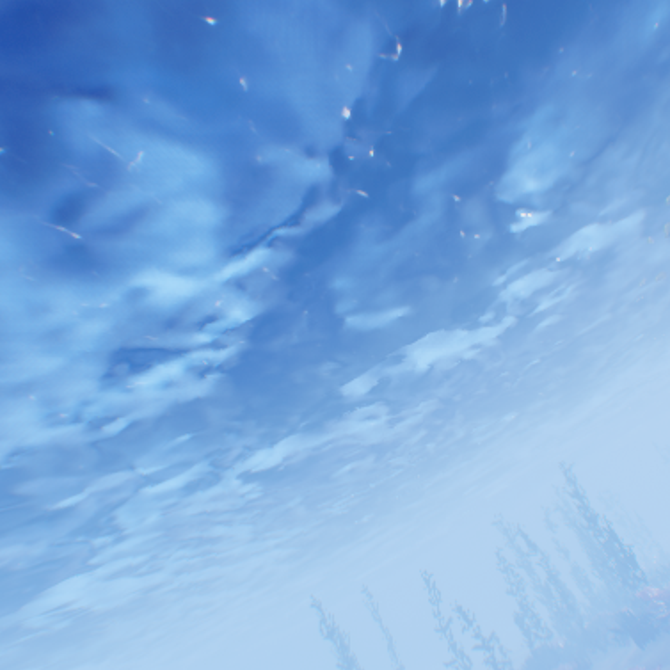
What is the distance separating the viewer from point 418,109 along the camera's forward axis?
10045mm

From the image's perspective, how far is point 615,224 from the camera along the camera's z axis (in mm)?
17176

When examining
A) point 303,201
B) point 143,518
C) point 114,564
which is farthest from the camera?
point 114,564

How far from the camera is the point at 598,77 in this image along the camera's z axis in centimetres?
1114

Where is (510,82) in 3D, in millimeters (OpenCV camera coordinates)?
(3306, -4667, 10352)

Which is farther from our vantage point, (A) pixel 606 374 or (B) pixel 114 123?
(A) pixel 606 374

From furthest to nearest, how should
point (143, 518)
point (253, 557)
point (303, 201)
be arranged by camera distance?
point (253, 557), point (143, 518), point (303, 201)

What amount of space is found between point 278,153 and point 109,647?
38616 mm

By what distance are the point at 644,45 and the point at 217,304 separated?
33.4 ft

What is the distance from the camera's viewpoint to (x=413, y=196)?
472 inches

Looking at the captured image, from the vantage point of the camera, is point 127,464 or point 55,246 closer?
point 55,246

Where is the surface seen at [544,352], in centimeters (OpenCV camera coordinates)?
(984, 83, 2536)

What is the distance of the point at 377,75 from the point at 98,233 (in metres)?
5.09

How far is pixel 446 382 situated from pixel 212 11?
698 inches

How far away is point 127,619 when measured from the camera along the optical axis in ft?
109

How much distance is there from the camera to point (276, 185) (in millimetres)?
10276

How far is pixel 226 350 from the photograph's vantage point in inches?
555

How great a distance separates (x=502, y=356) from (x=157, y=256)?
53.5 feet

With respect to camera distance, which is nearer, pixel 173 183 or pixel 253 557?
pixel 173 183

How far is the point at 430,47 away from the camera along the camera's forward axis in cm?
907

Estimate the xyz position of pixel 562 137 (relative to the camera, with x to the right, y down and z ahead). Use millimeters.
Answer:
(5150, -4425, 12344)

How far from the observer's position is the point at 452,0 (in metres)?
8.52

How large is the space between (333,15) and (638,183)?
11.6 metres
